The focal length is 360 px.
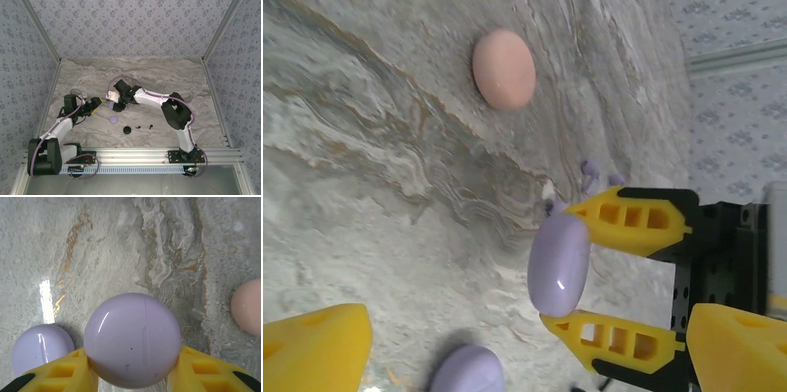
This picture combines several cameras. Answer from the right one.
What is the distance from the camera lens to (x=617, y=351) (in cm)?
16.0

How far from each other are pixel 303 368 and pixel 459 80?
0.560ft

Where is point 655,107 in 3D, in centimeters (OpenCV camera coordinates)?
(20.6, -14.0, 55.9)

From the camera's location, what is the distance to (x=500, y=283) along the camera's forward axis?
239 millimetres

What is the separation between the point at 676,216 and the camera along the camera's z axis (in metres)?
0.17

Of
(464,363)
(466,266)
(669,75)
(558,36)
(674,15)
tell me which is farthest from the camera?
(674,15)

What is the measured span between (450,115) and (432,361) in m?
0.13

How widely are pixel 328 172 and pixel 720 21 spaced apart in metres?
0.82

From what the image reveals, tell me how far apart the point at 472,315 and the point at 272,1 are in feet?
0.59

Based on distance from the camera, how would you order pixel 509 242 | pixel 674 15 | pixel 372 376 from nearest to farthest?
pixel 372 376, pixel 509 242, pixel 674 15

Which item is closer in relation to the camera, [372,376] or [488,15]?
[372,376]

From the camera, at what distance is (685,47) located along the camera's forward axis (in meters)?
0.81

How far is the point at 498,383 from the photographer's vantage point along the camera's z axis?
0.684ft

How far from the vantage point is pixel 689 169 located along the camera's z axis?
2.779 ft

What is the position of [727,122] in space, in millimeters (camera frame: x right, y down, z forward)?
(468, -171, 817)

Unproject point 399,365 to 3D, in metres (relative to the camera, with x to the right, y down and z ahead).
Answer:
(-0.062, 0.082, 0.173)

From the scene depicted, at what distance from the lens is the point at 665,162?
61.0 cm

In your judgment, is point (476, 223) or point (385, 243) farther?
point (476, 223)

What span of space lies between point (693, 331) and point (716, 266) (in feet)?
0.32

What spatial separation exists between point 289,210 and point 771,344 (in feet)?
0.50

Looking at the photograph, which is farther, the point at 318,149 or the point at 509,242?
the point at 509,242

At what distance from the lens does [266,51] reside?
12.5cm

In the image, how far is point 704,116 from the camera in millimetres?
847
